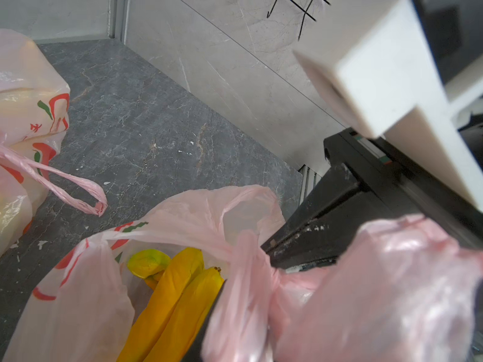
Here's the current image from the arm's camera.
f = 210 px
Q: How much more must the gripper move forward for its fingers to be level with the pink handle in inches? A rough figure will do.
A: about 5in
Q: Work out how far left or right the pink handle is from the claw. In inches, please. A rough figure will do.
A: left: 9in
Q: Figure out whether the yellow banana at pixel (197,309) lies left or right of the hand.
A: left
